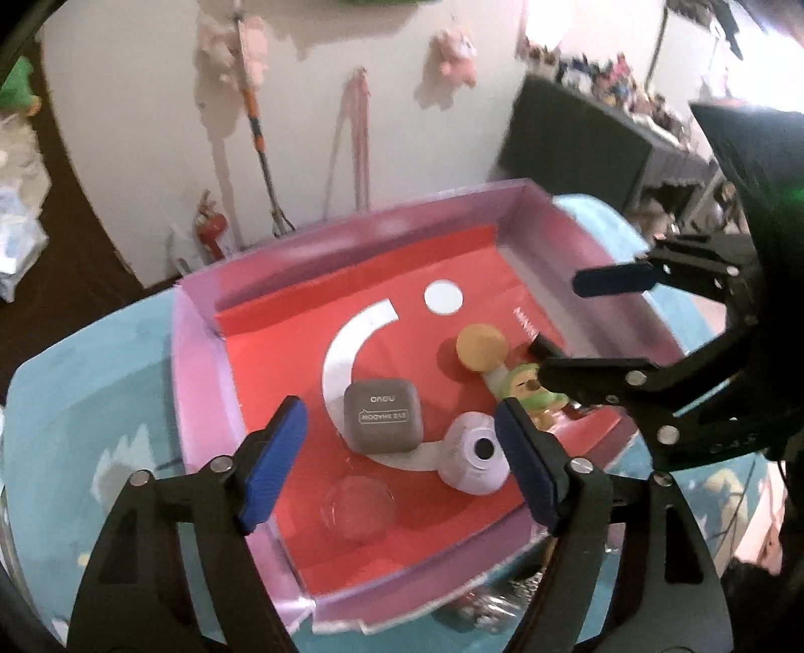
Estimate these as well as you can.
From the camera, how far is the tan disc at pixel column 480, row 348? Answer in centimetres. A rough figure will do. 21 centimetres
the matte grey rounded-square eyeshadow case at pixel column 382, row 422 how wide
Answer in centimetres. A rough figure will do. 5 centimetres
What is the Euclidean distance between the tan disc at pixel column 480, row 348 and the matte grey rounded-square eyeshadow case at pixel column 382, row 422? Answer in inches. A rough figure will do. 3 inches
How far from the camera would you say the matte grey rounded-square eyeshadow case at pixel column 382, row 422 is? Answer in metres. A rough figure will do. 0.17 metres
